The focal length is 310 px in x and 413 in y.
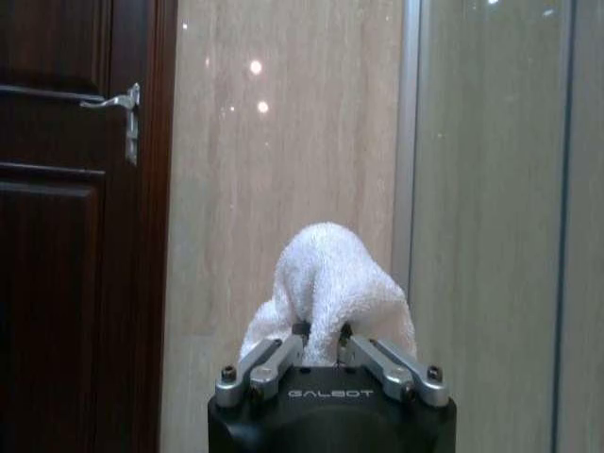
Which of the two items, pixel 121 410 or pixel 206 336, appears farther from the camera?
pixel 121 410

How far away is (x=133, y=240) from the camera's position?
74.8cm

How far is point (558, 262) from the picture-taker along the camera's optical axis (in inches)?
12.66

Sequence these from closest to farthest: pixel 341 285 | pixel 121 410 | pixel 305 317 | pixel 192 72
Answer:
pixel 341 285
pixel 305 317
pixel 192 72
pixel 121 410

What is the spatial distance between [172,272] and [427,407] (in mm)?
638

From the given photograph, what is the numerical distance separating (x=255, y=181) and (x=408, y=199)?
342 mm

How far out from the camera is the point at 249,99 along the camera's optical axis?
678 mm

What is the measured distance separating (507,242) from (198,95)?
61.5 cm

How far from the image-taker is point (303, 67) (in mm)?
690

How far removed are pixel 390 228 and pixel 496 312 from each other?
0.317 meters

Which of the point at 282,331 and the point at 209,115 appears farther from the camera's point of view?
the point at 209,115

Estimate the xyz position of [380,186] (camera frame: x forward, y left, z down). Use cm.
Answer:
(70.7, -17.4, -7.9)

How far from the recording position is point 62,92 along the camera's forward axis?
0.728m

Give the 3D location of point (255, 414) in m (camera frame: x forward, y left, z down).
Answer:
(0.120, 0.020, 0.054)

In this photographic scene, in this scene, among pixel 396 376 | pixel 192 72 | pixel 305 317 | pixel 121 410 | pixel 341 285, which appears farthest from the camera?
pixel 121 410

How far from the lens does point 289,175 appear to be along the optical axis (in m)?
0.687

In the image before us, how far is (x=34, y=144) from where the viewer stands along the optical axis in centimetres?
72.3

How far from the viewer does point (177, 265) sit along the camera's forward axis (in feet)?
2.179

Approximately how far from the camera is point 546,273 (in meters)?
0.332

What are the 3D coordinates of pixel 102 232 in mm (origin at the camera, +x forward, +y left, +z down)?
(740, 501, 2)

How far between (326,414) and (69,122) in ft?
2.895

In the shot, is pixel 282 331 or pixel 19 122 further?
pixel 19 122

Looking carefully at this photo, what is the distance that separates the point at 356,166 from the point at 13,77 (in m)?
0.829
